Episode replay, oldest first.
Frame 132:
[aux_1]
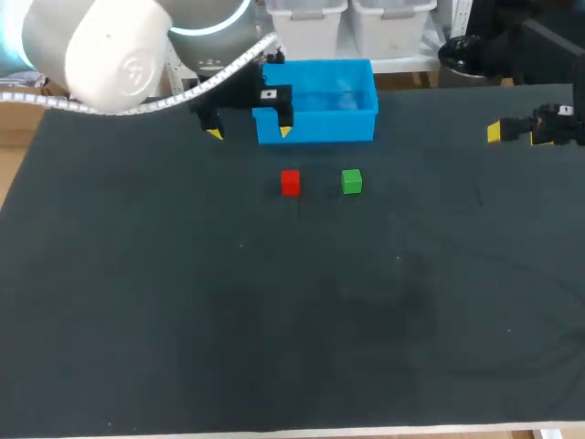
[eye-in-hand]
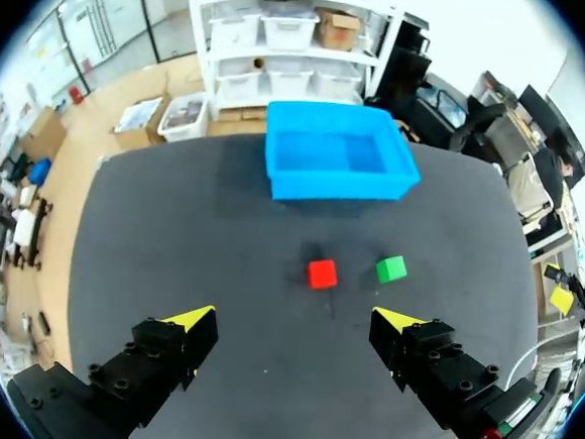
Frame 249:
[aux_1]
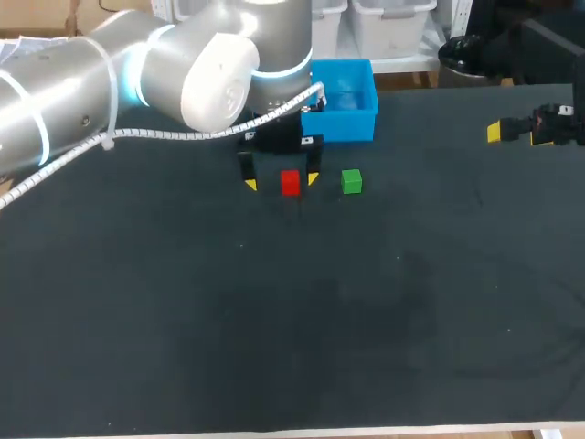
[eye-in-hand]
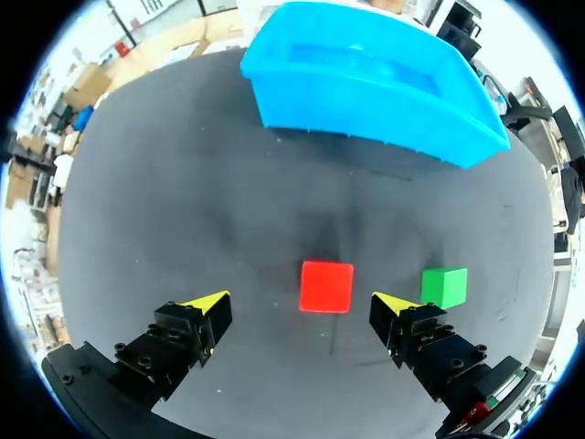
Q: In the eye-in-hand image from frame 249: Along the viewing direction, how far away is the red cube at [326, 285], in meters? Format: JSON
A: {"value_m": 0.106}
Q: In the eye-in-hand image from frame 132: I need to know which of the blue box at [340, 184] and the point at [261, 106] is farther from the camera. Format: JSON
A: {"value": "point at [261, 106]"}
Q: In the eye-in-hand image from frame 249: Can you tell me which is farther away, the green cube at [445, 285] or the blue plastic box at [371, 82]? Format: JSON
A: {"value": "green cube"}
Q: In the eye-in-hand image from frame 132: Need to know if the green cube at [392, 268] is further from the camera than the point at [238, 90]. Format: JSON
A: {"value": false}
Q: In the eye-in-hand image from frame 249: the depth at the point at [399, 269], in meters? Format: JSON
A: {"value_m": 0.137}
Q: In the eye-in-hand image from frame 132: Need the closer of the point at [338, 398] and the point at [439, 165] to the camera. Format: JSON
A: {"value": "point at [338, 398]"}
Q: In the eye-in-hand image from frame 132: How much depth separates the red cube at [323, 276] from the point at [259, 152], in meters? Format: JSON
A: {"value_m": 0.114}
